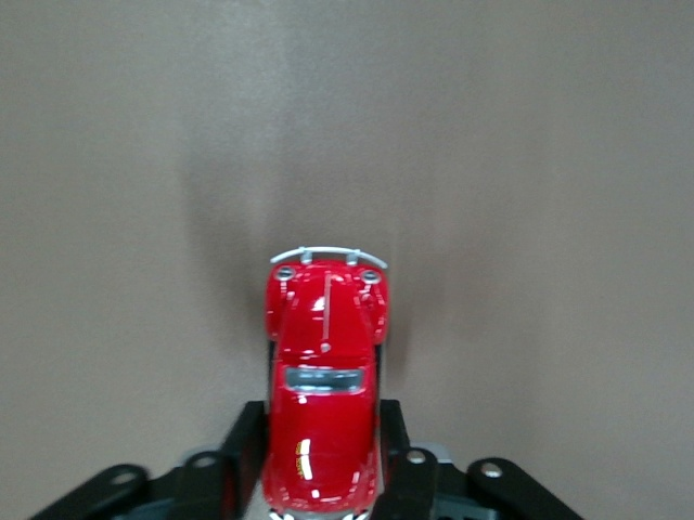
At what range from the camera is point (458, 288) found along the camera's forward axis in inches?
6.77

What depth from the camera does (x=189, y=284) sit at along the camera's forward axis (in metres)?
0.17

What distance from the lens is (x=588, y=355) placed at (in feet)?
0.59

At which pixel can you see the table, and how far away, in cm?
(541,163), 16.8 cm

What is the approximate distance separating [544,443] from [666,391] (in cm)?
5.8

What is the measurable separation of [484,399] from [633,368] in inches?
2.65

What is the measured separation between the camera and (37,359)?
6.52 inches

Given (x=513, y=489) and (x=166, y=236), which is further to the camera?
(x=166, y=236)

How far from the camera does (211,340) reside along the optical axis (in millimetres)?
169

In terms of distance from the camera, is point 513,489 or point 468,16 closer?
point 513,489

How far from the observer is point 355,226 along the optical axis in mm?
166

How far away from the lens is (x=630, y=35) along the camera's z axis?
16.3 centimetres

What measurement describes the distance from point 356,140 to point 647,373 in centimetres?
16.1

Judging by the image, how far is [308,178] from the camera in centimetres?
16.3

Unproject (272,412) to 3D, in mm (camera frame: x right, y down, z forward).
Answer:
(-26, 50, 142)

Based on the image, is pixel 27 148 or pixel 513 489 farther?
pixel 27 148

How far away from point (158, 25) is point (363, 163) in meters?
0.09

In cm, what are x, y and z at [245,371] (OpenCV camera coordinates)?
(-4.3, 4.3, 17.1)
